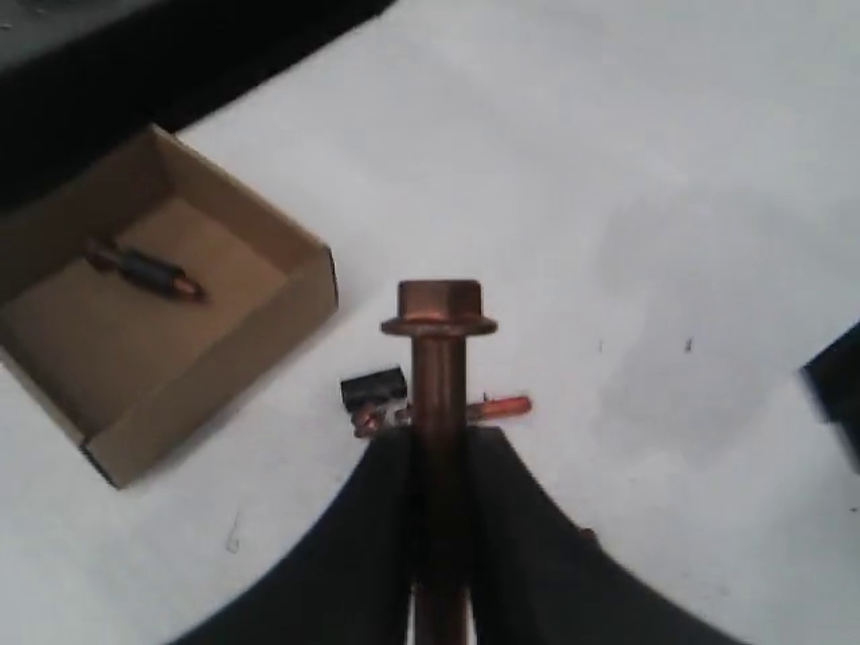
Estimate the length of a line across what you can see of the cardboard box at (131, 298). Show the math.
True span ≈ 13.1 cm
Edges: (27, 387), (255, 193)
Span in pixels = √((255 - 27)² + (387 - 193)²) = 299 px
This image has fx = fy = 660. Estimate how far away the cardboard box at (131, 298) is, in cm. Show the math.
Depth = focal length · true span / span in pixels = 660 · 13.1 / 299 = 28.9 cm
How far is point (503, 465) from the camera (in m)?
0.098
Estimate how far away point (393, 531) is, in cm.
8.2
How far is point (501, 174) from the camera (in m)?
0.388
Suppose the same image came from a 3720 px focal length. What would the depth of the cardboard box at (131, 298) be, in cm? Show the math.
Depth = focal length · true span / span in pixels = 3720 · 13.1 / 299 = 163.0 cm
